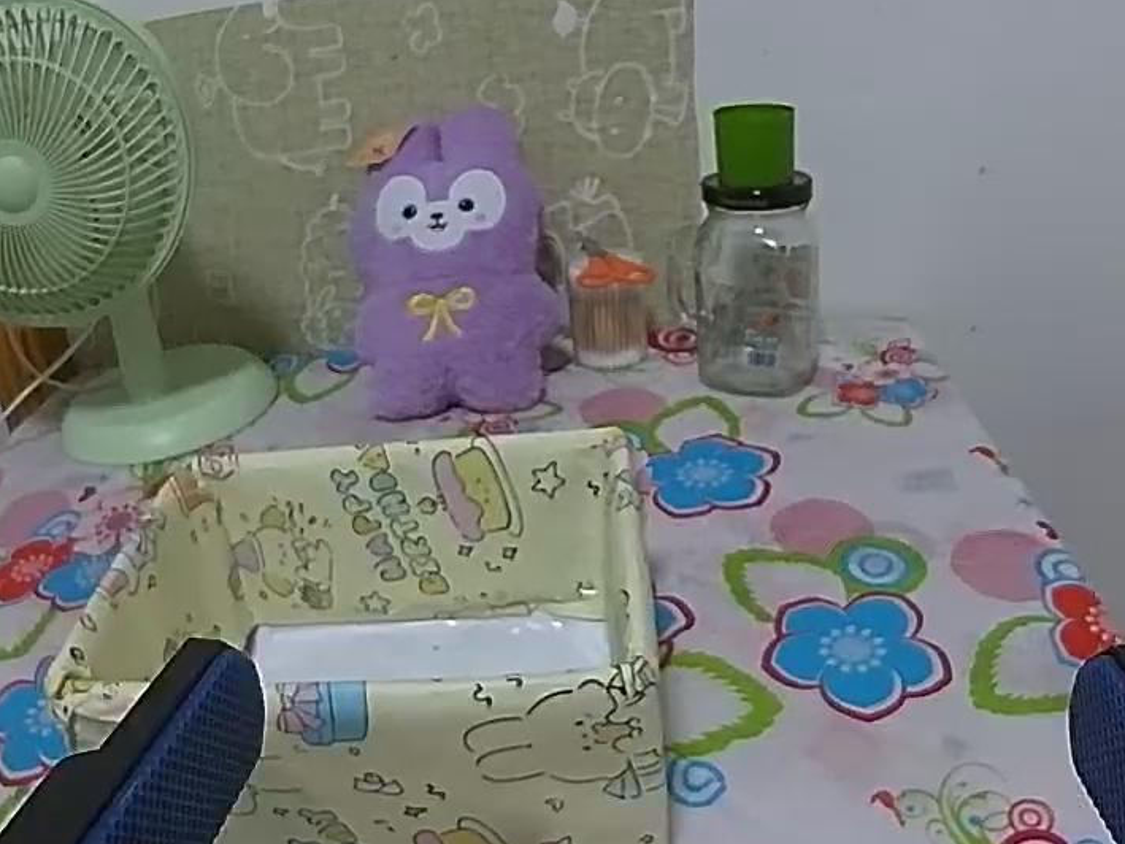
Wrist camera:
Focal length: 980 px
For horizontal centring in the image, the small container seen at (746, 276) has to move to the left.
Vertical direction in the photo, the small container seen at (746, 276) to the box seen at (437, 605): down.
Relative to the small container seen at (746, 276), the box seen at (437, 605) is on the left in the image.
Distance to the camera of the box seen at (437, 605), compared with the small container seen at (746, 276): closer.
